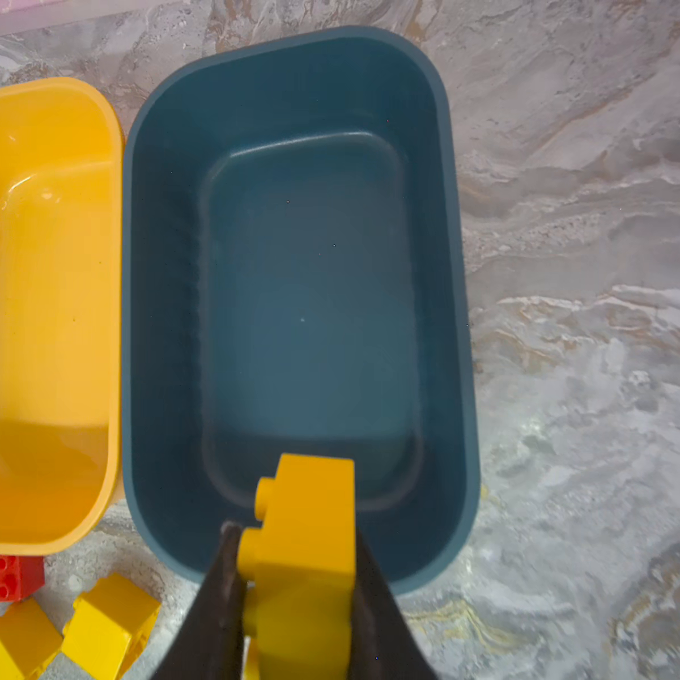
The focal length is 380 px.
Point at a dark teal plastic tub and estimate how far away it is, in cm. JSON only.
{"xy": [296, 315], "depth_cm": 23.9}
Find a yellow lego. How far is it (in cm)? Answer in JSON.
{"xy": [296, 556], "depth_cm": 7.0}
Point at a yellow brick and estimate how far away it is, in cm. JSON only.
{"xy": [13, 650], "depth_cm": 23.5}
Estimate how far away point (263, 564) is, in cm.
6.9
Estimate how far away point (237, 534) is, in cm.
9.1
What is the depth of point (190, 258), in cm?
24.8
